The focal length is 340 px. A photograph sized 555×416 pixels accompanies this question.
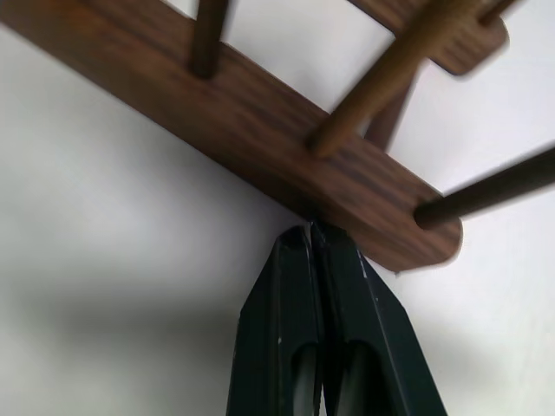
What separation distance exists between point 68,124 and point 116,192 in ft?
0.073

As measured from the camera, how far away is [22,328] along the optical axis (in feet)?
0.251

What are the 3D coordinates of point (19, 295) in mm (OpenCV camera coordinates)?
(-59, 20, 78)

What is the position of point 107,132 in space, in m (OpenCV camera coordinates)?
(-0.045, -0.021, 0.092)

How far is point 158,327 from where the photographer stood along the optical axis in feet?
0.278

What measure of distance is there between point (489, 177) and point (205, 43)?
0.065m

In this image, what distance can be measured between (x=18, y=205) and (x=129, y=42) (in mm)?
48

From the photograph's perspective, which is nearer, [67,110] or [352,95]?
[352,95]

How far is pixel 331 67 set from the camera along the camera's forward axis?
12.3 cm

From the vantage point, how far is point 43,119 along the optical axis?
0.087m

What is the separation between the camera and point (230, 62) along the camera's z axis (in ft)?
0.272

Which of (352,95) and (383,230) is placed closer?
(352,95)

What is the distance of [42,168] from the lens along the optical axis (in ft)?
0.280

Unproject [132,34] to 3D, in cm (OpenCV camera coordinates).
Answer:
(-3.2, -4.0, 7.7)

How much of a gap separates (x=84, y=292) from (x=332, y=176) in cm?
6.7

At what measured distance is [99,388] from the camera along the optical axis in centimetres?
7.8

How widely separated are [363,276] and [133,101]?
0.074 meters

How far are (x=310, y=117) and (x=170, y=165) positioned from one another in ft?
0.134

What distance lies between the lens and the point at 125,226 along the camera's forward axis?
0.089m

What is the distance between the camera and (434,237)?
94 millimetres

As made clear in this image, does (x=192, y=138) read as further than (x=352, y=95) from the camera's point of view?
Yes
